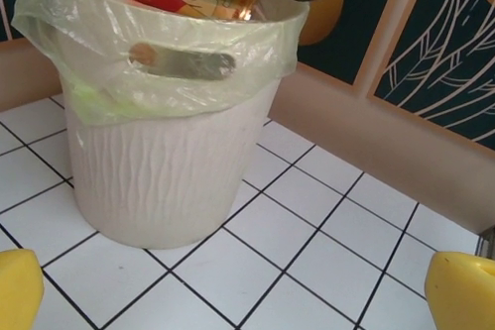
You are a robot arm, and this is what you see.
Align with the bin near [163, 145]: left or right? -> left
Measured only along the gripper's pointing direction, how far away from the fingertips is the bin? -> 24.8 centimetres
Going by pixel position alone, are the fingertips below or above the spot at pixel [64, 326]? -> above
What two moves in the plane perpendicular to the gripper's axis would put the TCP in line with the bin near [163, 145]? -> left: 6.3 centimetres; down: 10.4 centimetres
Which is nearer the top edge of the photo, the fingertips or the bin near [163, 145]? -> the bin near [163, 145]
